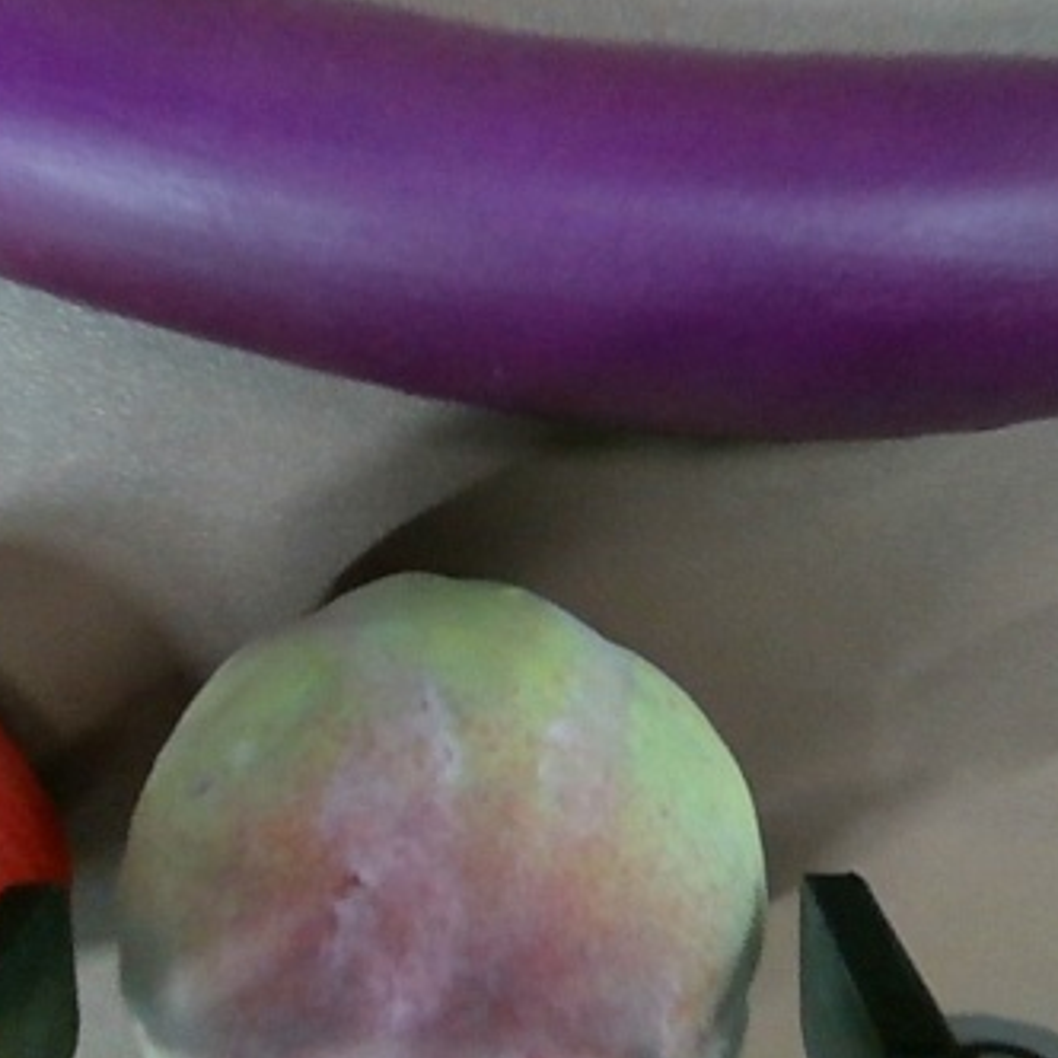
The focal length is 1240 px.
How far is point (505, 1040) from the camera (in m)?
0.12
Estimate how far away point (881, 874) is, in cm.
17.9
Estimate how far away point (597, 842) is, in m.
0.13
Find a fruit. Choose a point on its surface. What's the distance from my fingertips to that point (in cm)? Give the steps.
Where the fingertips would meet: pixel (439, 900), depth: about 16.4 cm
Fruit: pixel (438, 890), depth: about 12.3 cm
Forward = object depth - fingertip depth = 12.3 - 16.4 = -4.1 cm
Right of the fingertips: about 0.3 cm
Down from the fingertips: about -1.6 cm
Distance = sqrt(forward^2 + right^2 + down^2) = sqrt((-4.1)^2 + 0.3^2 + (-1.6)^2) = 4.4 cm
